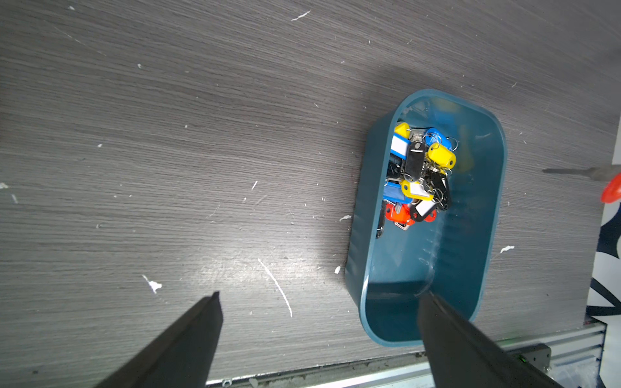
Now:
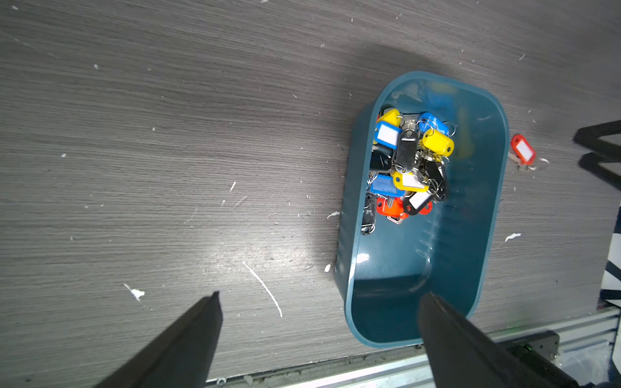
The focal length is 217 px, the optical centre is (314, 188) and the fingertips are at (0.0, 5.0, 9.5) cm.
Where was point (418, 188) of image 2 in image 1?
[424, 197]
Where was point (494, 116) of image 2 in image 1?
[493, 133]
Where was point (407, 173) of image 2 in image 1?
[414, 182]
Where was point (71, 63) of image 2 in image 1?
[117, 61]
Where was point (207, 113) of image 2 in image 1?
[236, 115]
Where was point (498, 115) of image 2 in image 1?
[497, 132]
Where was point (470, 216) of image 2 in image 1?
[470, 225]
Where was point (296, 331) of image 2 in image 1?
[305, 332]
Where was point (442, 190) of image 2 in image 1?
[446, 200]
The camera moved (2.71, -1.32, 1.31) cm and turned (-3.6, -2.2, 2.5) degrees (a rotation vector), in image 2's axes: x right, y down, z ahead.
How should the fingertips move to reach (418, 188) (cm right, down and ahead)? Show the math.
Match in image 1: (424, 197)
Lens distortion: small
Without the rotation = (424, 197) rotated by (3.6, 2.2, -2.5) degrees = (435, 178)
Disparity in x = 435 − 418 = 17 px
Pixels from centre = 435 − 314 = 121 px
Depth = (focal length × move right − pixels from centre × move ahead) / disparity = (217 × 2.71 − 121 × 1.31) / 17 = (588.07 − 158.51) / 17 = 429.56 / 17 = 25.3 cm
Right of the camera = (x − centre x) × depth / focal length = (418 − 314) × 25.3 / 217 = 12.1 cm
Down from the camera = (y − centre y) × depth / focal length = (188 − 188) × 25.3 / 217 = 0.0 cm
From the fingertips = (right, down, depth) − fingertips = (12.1, 0.0, 25.3) − (0.0, 5.0, 9.5) = (12.1, -5.0, 15.8) cm
If I closed now, would that point be between the fingertips? no
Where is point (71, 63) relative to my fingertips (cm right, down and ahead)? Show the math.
Match in image 1: (117, 61)
Lens distortion: small
Without the rotation = (117, 61) rotated by (3.6, 2.2, -2.5) degrees = (119, 56)
Disparity in x = 119 − 71 = 48 px
Pixels from centre = 119 − 314 = -195 px
Depth = (focal length × move right − pixels from centre × move ahead) / disparity = (217 × 2.71 − (-195) × 1.31) / 48 = (588.07 − (-255.45)) / 48 = 843.52 / 48 = 17.6 cm
Right of the camera ≈ -19.8 cm
Down from the camera ≈ -9.4 cm
From the fingertips = (right, down, depth) − fingertips = (-19.8, -9.4, 17.6) − (0.0, 5.0, 9.5) = (-19.8, -14.4, 8.1) cm
If I closed now, would that point be between the fingertips? no
